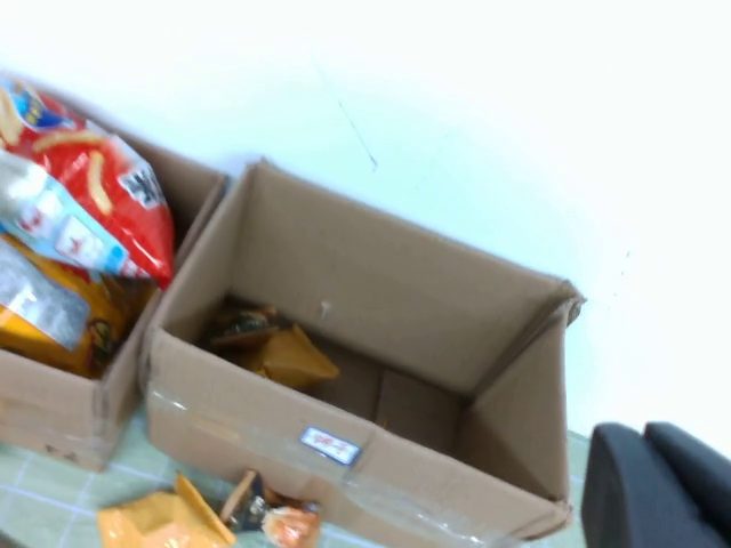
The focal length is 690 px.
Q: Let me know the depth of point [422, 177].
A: About 48 cm.
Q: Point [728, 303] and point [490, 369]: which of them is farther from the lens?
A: Point [490, 369].
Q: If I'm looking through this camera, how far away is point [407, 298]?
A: About 56 cm.
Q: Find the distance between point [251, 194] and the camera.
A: About 52 cm.
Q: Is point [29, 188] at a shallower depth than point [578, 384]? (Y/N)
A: Y.
